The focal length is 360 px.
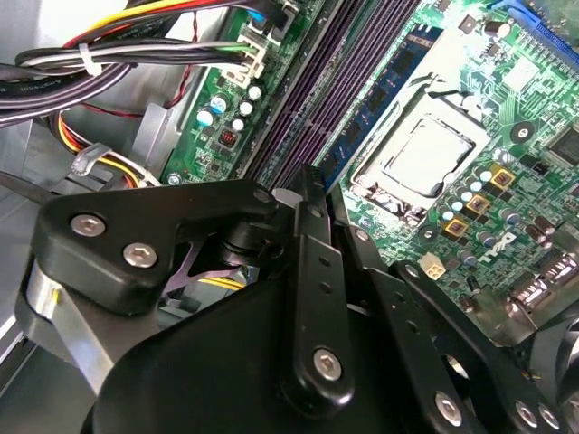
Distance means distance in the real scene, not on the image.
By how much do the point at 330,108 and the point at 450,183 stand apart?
79mm

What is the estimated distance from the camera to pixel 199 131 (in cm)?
18.7

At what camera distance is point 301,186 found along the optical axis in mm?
149

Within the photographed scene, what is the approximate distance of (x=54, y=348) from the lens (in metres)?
0.082

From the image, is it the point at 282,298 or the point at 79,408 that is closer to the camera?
the point at 282,298

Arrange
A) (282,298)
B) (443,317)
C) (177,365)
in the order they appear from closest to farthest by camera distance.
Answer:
(177,365)
(282,298)
(443,317)

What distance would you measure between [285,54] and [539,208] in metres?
0.173

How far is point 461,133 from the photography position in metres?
0.182

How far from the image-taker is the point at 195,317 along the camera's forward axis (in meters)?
0.072

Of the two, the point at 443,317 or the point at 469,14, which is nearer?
the point at 443,317

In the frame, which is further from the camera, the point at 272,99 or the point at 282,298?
the point at 272,99

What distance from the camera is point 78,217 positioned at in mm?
74

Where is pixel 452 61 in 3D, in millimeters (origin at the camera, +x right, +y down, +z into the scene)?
(78, -73, 169)

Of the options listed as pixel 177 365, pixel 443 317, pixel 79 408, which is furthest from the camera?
pixel 79 408

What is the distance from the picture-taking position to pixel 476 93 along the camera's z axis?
17.7 cm

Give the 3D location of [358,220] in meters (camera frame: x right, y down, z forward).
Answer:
(0.042, 0.004, 0.216)

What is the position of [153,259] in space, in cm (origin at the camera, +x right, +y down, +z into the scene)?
(-2.8, 0.9, 7.5)

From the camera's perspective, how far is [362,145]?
147mm

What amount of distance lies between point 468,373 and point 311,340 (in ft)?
0.186

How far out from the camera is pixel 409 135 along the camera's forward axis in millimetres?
183

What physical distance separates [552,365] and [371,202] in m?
0.125

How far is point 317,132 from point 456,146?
0.241 ft
